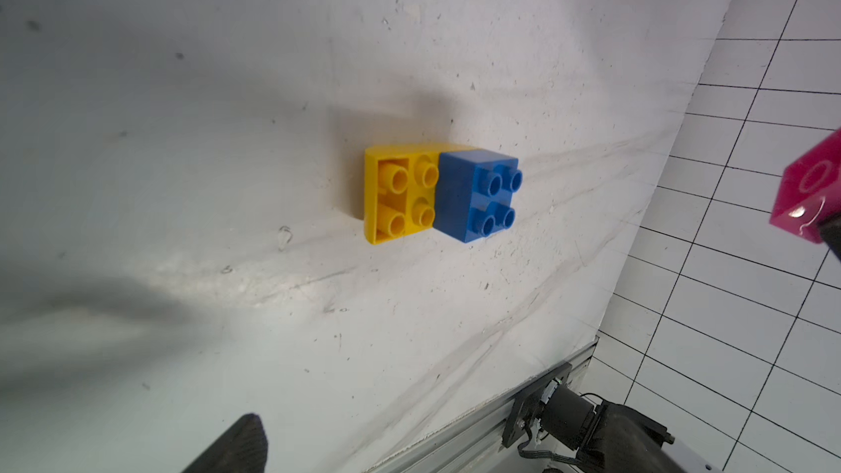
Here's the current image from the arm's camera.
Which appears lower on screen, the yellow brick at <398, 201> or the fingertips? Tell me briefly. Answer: In the picture, the fingertips appear lower than the yellow brick at <398, 201>.
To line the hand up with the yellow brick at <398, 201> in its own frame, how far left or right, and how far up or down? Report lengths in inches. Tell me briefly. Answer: Shift 0.6 inches to the left and 1.7 inches up.
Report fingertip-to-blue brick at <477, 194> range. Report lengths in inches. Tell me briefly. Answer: The fingertips are 3.1 inches from the blue brick at <477, 194>.
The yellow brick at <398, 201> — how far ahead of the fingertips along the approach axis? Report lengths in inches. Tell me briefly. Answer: Still 2.3 inches.
